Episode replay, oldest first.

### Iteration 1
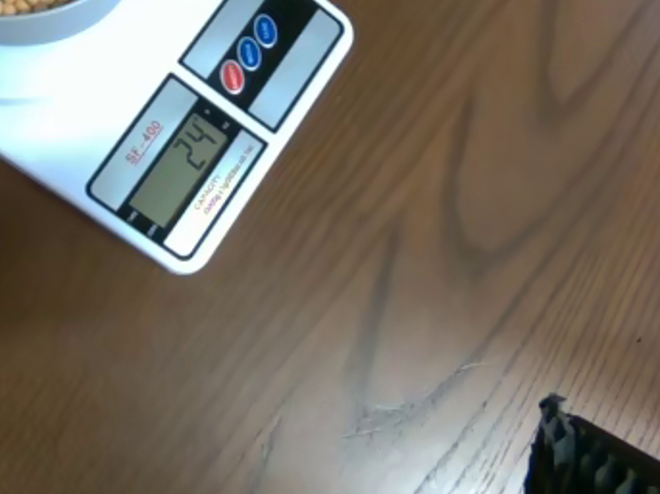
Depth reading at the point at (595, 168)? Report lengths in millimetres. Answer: 353
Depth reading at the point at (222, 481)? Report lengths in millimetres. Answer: 276

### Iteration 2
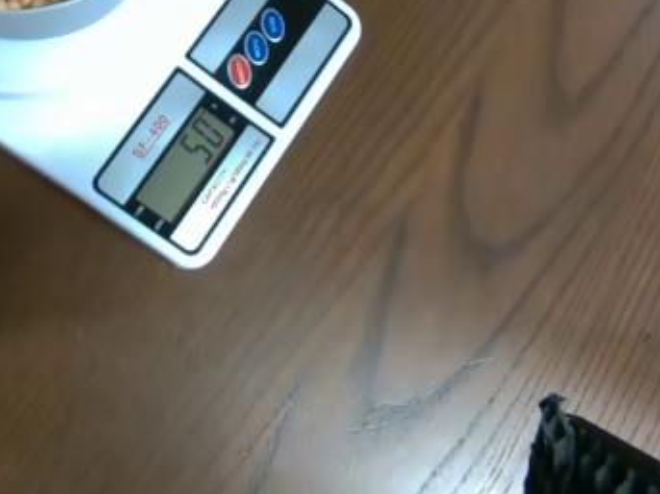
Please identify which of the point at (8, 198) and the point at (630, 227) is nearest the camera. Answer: point at (8, 198)
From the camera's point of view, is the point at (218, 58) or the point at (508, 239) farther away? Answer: point at (508, 239)
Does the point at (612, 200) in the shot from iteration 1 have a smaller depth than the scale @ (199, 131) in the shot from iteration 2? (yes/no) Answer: no
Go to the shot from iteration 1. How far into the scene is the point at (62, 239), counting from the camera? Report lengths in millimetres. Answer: 270
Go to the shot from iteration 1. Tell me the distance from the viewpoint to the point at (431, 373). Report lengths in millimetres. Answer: 310
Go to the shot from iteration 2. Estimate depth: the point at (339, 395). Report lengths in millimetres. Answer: 295
